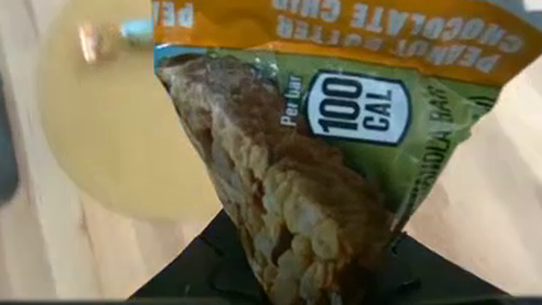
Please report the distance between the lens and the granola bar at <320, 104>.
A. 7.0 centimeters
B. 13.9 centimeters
A
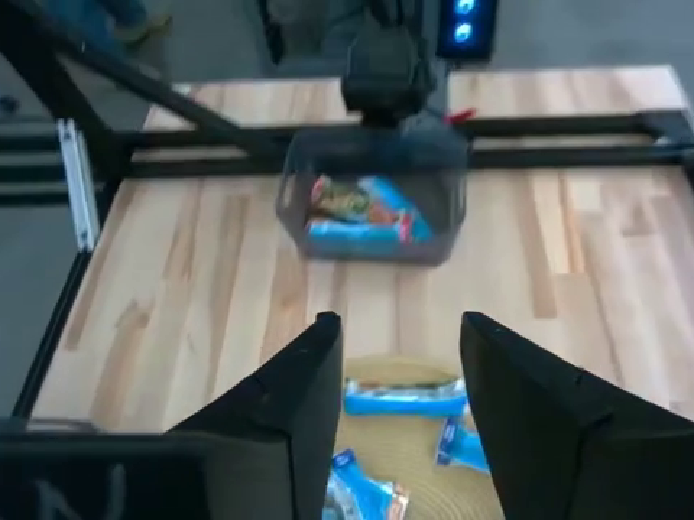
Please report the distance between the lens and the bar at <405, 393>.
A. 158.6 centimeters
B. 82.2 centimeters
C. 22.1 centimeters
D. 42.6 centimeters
D
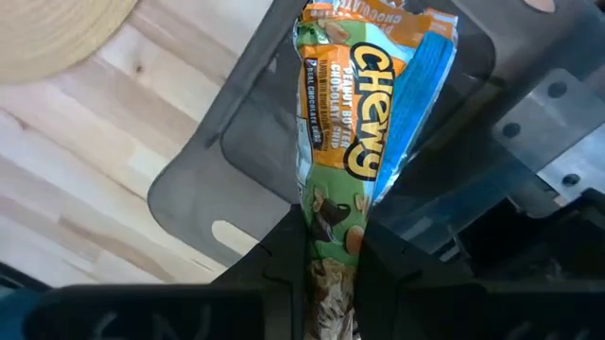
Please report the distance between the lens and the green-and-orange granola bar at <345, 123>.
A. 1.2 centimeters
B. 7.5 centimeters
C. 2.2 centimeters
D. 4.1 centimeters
B
